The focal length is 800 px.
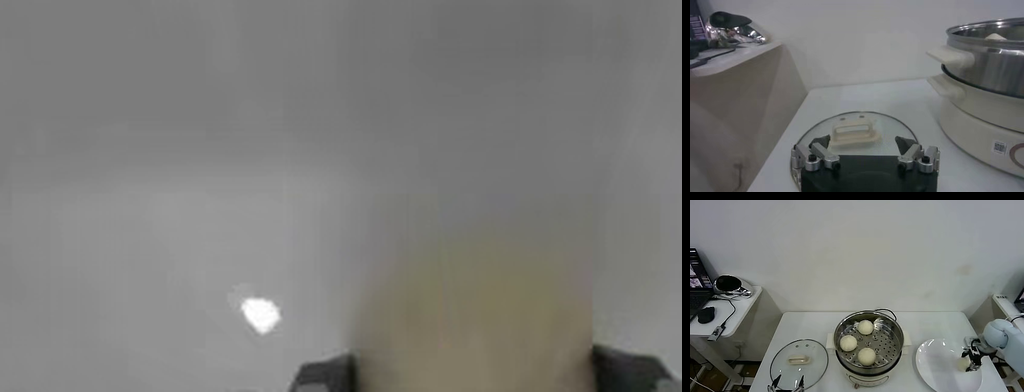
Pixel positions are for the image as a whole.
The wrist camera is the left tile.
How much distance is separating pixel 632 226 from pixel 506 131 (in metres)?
0.049

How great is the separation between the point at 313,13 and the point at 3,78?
84 mm

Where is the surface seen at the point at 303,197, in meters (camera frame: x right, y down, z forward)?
(-0.010, 0.000, 0.237)

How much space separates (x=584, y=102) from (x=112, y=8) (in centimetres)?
13.6

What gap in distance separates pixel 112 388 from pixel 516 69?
150 mm

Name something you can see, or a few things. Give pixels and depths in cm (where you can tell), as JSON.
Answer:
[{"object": "bun", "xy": [473, 322]}, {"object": "plate", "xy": [390, 42], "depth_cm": 23.0}]

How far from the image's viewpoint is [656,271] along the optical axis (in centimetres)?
23.7

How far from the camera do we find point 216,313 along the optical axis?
24.1 cm

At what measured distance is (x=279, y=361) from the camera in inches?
9.56

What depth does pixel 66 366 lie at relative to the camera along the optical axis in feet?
0.782

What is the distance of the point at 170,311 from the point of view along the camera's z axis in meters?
0.240

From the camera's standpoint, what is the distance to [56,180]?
231 millimetres

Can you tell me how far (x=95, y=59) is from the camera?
0.227 metres

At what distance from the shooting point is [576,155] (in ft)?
0.765

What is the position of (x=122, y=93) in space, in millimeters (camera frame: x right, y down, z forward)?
(-60, -28, 229)
